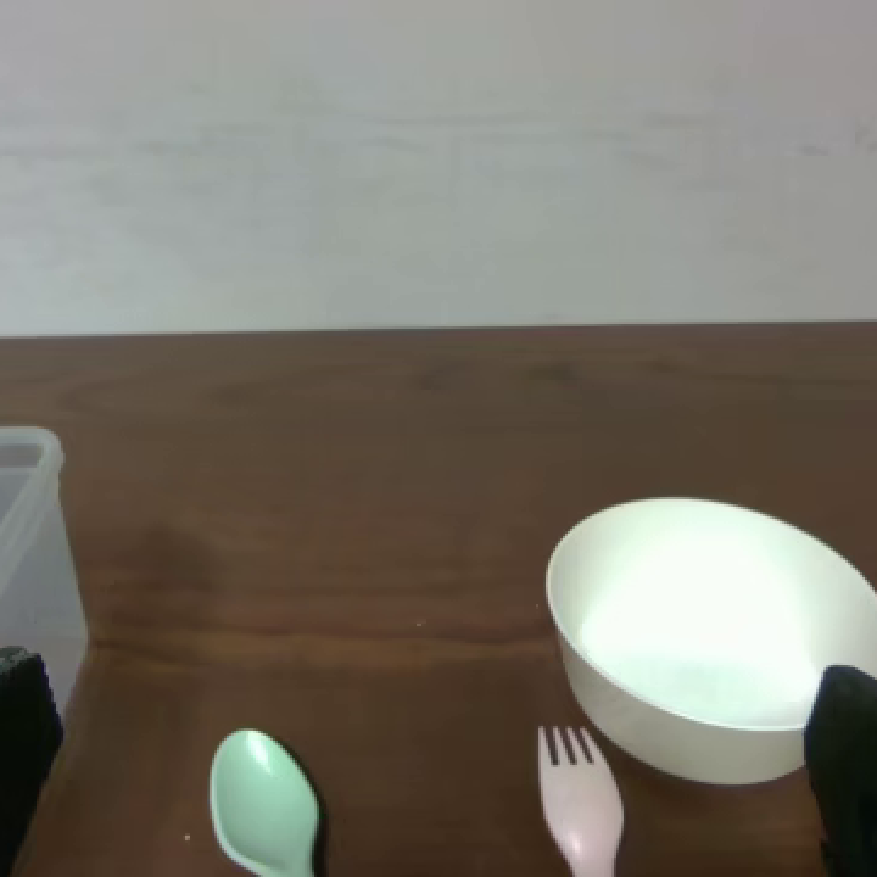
What's the camera depth reading for the white bowl at x=710, y=607? 335 millimetres from the camera.
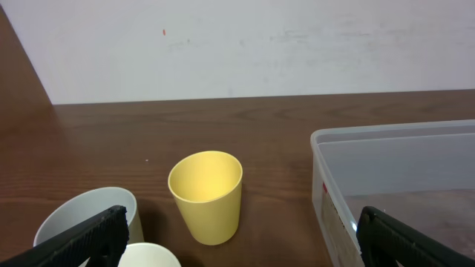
What's the camera depth reading for the white cup at x=99, y=199? 246 millimetres from the camera.
